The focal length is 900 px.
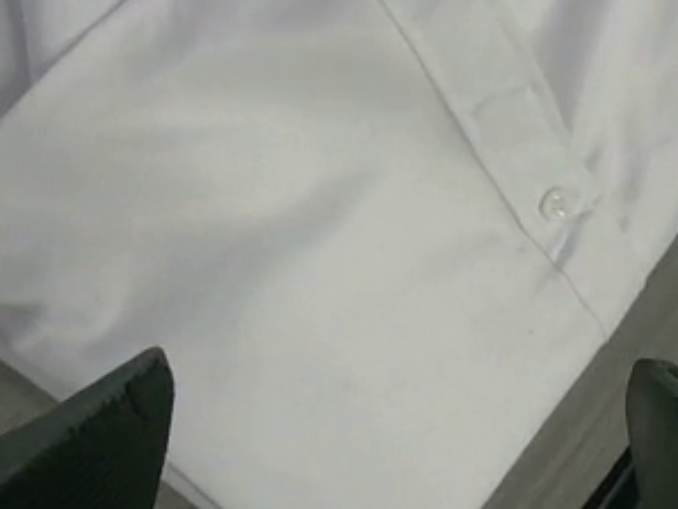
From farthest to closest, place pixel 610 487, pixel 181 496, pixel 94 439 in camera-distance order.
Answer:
pixel 610 487 > pixel 181 496 > pixel 94 439

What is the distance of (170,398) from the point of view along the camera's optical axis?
15.0 centimetres

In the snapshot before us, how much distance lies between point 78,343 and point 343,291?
0.241ft

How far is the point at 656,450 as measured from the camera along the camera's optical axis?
0.416ft

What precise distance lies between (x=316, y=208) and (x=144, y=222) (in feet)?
0.156

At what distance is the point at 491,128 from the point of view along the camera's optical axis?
0.889ft

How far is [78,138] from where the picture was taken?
215 mm

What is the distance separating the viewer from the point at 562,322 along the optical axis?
0.958 ft

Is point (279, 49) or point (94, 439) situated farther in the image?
point (279, 49)

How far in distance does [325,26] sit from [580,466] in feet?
0.706

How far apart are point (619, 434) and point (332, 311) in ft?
0.571

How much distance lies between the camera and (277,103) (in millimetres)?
237

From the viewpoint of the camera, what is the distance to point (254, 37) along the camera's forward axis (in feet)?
0.755

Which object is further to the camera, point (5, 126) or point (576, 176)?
point (576, 176)

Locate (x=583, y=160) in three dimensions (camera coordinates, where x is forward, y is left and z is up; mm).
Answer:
(291, -81, 31)

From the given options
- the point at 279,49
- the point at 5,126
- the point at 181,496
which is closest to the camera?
the point at 5,126

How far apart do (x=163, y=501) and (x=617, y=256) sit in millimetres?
166

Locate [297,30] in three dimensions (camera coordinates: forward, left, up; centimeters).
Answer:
(23.5, 1.0, 5.8)

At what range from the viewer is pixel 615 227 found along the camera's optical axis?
29.8 cm

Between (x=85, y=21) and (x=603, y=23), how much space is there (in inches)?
6.70

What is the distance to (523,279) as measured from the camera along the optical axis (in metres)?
0.285

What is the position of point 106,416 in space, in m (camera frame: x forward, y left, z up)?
(0.118, 0.030, -0.021)

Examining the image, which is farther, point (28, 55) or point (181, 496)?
point (181, 496)
